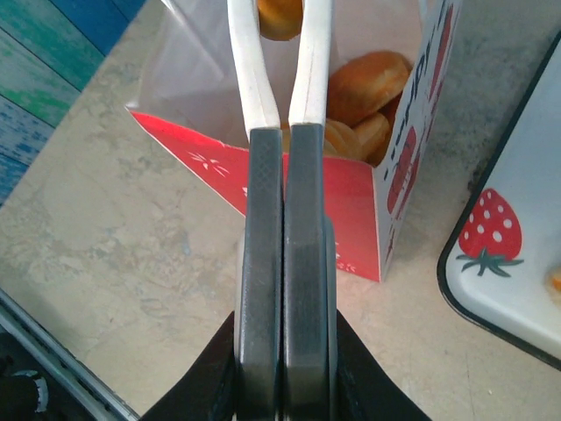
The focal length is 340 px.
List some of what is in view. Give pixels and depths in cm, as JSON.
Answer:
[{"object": "pastry", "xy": [279, 17], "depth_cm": 11.5}, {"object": "paper bag", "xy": [352, 209], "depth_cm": 15.5}, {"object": "white tray", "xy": [526, 290], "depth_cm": 31.0}]

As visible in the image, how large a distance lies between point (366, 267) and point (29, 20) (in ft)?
1.991

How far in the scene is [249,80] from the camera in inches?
3.62

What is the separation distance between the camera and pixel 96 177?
49.5cm

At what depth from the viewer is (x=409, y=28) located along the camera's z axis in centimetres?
29.5

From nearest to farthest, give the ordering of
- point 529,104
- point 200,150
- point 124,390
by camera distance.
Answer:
point 200,150 < point 529,104 < point 124,390

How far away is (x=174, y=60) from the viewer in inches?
6.53

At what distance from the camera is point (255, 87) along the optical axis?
9.1 centimetres

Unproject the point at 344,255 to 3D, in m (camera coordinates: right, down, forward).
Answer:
(0.052, 0.038, 0.281)

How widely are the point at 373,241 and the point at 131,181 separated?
1.274ft

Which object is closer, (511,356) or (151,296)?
(511,356)

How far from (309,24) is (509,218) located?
32.9 cm

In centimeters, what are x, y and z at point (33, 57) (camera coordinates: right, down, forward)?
(-39.2, -24.0, 54.0)

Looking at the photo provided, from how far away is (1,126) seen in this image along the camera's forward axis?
0.543m

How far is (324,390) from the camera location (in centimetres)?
6.5

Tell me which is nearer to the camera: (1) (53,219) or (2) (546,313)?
(2) (546,313)

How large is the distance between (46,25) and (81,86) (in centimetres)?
10.8

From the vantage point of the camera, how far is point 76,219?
48.0 centimetres
